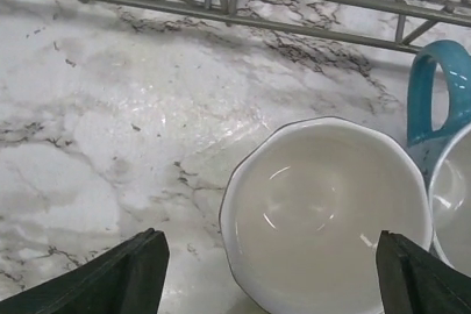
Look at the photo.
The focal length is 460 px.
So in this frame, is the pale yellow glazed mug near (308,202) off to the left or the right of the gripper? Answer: right
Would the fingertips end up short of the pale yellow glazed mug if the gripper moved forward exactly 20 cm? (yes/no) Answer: No.
